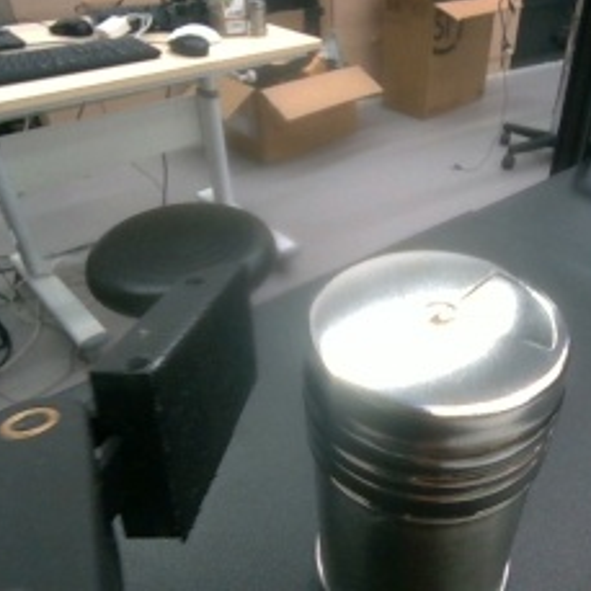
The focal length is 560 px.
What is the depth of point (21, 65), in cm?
103.5
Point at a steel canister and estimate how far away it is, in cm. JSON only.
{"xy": [434, 409], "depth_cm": 7.1}
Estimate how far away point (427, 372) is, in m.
0.076
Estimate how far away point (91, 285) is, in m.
0.874
